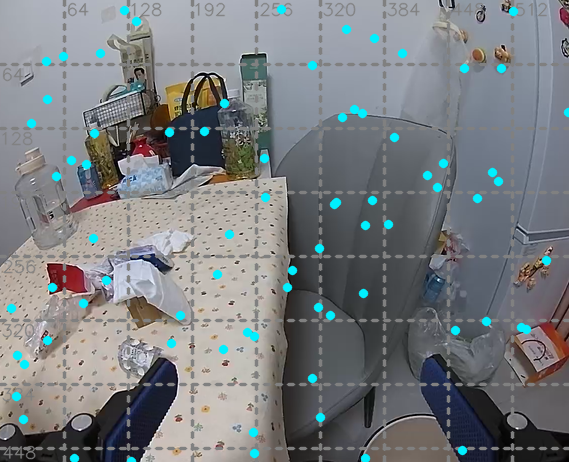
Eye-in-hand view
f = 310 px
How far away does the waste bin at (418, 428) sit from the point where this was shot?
47.6 cm
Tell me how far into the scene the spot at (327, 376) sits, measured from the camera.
56.8 cm
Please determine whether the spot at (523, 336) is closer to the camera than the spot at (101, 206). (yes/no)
no
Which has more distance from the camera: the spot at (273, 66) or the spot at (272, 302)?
the spot at (273, 66)
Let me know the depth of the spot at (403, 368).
101.6 cm
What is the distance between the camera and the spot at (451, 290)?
103.3 cm
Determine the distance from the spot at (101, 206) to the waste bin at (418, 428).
90.5 cm
